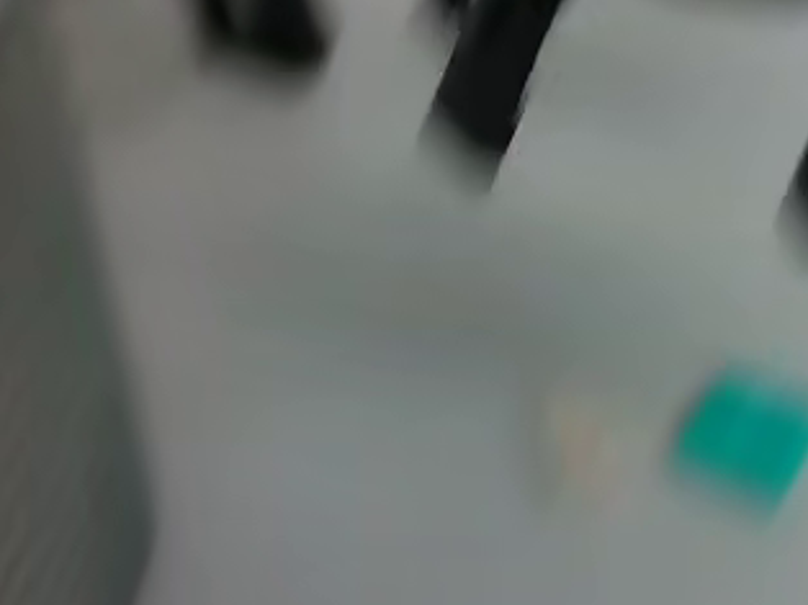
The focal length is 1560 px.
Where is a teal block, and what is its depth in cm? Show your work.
Pixel: (750, 433)
Endpoints: (694, 409), (806, 461)
Size in the image = √((806 − 694)² + (461 − 409)²) = 123 px
Real size ≈ 3.0 cm
Distance = focal length × real size / size in the image = 1560 × 3.0 / 123 = 38.0 cm
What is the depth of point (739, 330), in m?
0.412
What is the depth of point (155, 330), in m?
0.406
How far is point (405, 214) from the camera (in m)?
0.433
